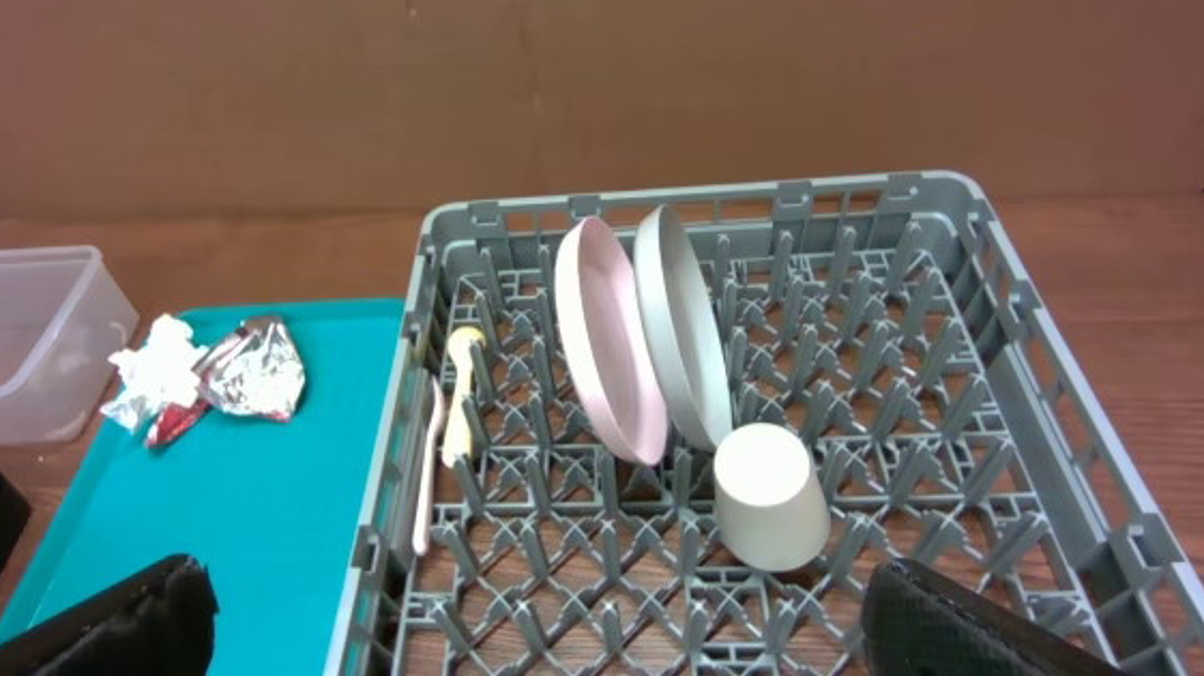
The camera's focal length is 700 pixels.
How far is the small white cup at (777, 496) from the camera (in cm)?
44.1
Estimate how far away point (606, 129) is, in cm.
71.3
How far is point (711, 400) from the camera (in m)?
0.538
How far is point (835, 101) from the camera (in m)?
0.660
